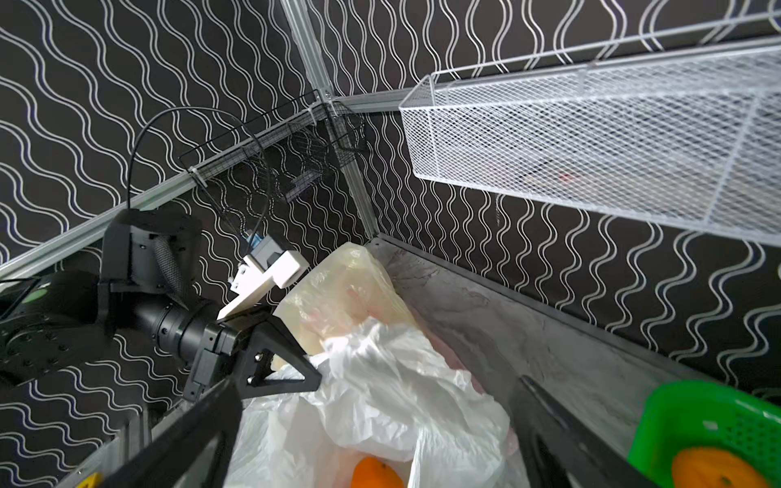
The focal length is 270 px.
From the end effector fingertips to the white bag near (x=394, y=407) it is 17.6 cm.
In the end effector's own frame, reaching the orange near (x=703, y=466) takes a move of 35.0 cm right, 24.9 cm down and 10.3 cm forward.
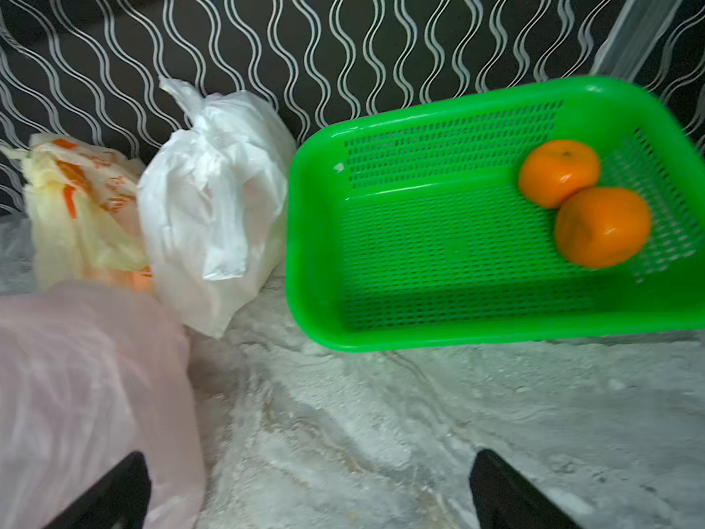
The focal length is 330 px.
From the end effector fingertips to the yellowish bag near (x=80, y=189) it is 39.2 cm.
In the end effector's own frame, reaching the white bag near (x=213, y=181) takes a move of 10.4 cm left, 2.9 cm up and 27.2 cm forward.
